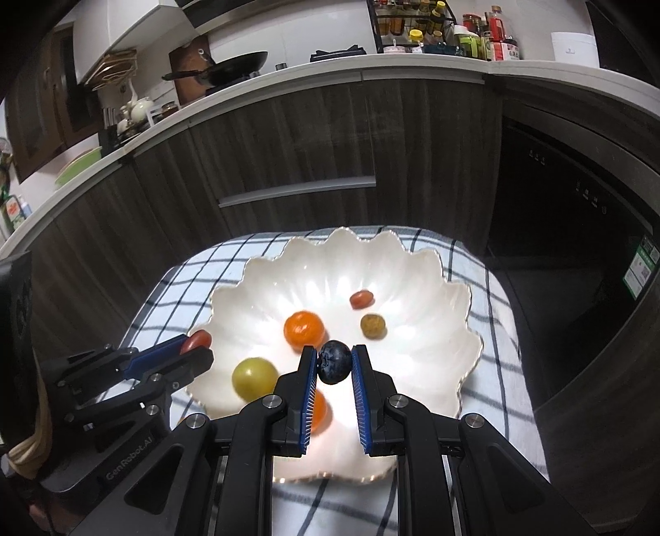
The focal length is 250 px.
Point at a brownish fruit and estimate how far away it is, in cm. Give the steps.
Location: (373, 327)
Opposite edges: (360, 326), (385, 326)
Apparent size = 385 - 360 = 25 px
Actual size ≈ 2.7 cm
Depth = focal length * actual size / apparent size = 250 * 2.7 / 25 = 27.0 cm
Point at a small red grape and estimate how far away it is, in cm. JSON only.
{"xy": [362, 299], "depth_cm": 29.7}
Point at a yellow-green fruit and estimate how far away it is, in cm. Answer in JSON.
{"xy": [254, 377], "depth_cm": 21.2}
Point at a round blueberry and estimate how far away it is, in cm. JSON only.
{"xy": [334, 362], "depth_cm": 11.0}
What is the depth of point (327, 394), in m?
0.23
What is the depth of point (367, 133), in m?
0.65
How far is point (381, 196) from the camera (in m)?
0.79
